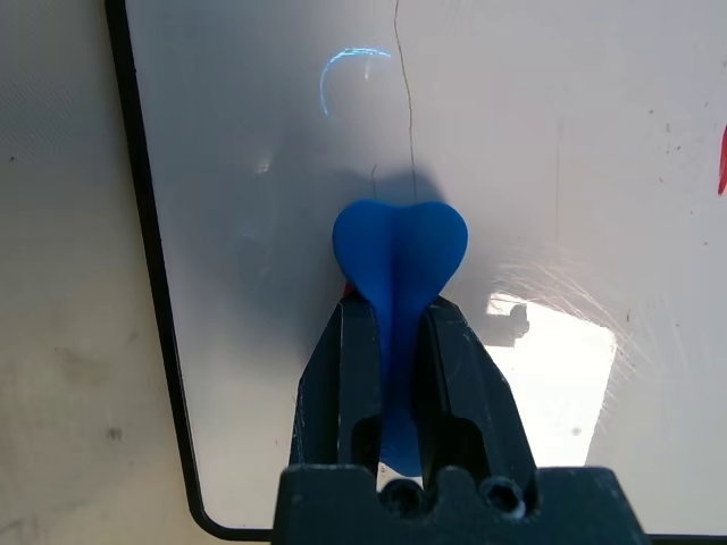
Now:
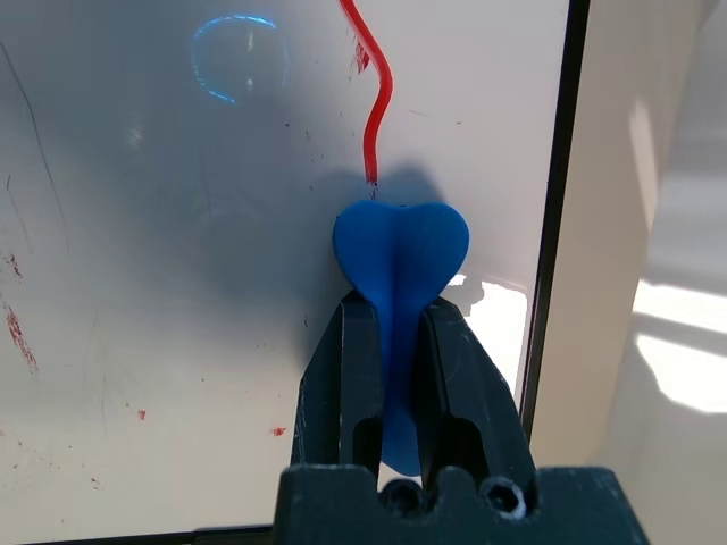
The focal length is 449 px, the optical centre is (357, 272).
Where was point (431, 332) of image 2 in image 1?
on the gripper
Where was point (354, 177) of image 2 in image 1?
moved
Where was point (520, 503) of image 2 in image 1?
on the gripper
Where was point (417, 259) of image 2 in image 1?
moved
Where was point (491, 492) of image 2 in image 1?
on the gripper
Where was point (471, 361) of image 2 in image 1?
on the gripper
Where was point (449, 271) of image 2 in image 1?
on the gripper
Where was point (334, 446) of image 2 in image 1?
on the gripper
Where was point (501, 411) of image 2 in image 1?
on the gripper
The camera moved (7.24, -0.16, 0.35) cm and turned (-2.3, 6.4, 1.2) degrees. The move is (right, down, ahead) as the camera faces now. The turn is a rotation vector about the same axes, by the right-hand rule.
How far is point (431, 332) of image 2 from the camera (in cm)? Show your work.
In image 1: it moves with the camera, so can't triangulate
Depth ≈ 9.8 cm
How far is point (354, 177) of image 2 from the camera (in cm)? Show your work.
In image 1: it moved, so can't triangulate
Depth ≈ 13.9 cm
